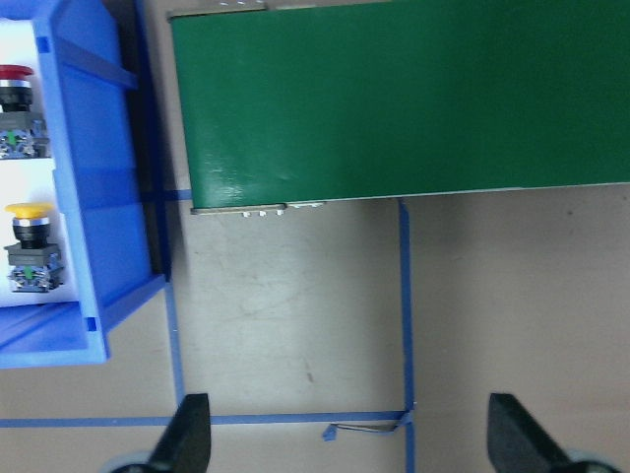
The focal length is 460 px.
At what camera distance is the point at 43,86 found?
0.981ft

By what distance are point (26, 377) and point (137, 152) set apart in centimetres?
27.4

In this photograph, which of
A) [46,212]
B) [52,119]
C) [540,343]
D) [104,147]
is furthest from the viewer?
[540,343]

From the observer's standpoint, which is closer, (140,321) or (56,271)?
(56,271)

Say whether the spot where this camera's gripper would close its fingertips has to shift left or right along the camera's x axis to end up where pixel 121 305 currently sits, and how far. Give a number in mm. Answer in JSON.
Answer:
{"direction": "left", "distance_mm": 168}

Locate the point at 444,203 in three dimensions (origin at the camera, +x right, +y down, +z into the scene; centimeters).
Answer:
(12.5, -3.4, 45.0)

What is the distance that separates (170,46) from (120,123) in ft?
0.315

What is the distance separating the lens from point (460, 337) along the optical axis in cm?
46.9

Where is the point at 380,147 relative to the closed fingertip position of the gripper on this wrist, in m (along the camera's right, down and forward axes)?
(0.039, -0.132, 0.214)

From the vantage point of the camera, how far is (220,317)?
1.553ft

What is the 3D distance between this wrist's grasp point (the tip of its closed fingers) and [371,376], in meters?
0.333

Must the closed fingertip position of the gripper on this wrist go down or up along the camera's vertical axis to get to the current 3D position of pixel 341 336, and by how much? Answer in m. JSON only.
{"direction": "down", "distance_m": 0.044}

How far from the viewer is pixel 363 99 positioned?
370mm

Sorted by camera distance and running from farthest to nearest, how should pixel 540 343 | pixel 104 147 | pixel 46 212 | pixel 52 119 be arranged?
pixel 540 343
pixel 46 212
pixel 104 147
pixel 52 119

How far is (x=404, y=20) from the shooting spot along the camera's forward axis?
0.361m

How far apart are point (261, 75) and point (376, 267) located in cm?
21.3

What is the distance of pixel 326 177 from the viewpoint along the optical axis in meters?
0.378

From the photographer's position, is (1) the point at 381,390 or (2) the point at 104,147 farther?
(1) the point at 381,390

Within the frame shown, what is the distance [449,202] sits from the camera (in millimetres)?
450

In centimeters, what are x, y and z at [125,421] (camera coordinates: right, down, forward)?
(-20.8, 19.8, 49.4)

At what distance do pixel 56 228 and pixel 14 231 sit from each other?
0.035m

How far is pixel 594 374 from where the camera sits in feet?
1.546

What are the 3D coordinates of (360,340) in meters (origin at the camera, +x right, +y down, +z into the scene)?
(0.045, 0.106, 0.473)

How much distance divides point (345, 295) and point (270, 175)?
0.155 metres

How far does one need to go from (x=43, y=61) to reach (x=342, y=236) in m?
0.283

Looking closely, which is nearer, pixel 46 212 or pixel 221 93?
pixel 221 93

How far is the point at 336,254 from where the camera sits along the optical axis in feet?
1.511
